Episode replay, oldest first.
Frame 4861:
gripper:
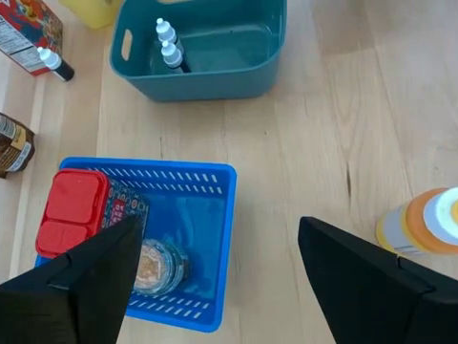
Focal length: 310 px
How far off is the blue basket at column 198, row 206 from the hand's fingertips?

Around 0.171 m

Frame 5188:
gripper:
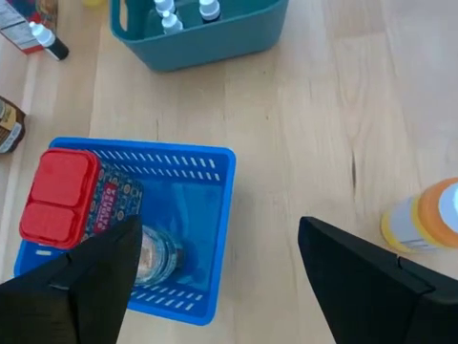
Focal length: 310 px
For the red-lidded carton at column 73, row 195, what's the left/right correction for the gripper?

Left 0.086 m

